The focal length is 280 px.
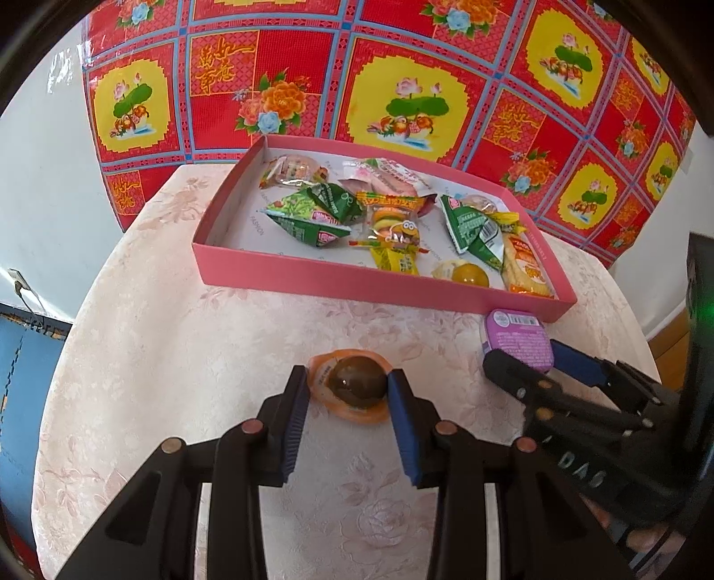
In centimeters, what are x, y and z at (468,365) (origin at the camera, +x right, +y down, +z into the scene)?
(7.4, 3.6, 14.9)

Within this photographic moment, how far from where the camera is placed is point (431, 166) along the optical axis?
9.89 inches

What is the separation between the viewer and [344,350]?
125 mm

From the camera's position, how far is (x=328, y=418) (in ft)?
0.388

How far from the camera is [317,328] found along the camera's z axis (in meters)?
0.146

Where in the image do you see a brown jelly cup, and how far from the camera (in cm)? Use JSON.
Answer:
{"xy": [357, 384], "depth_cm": 11.3}

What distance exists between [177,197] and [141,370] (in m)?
0.154

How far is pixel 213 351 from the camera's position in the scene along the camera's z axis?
0.126 m

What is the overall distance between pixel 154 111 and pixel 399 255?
0.919 ft

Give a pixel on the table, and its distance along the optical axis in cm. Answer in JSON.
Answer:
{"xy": [179, 357], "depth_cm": 11.9}

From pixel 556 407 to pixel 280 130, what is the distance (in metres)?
0.294

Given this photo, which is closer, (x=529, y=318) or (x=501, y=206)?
(x=529, y=318)

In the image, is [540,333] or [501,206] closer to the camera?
[540,333]

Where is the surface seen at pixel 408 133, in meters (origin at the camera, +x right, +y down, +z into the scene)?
(0.062, -0.168, 0.225)

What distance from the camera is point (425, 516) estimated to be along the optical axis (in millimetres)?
95

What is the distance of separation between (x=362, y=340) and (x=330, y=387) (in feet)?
0.127

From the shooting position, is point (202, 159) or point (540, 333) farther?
point (202, 159)

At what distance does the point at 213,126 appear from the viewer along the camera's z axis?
20.5 centimetres

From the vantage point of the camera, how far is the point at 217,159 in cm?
23.7
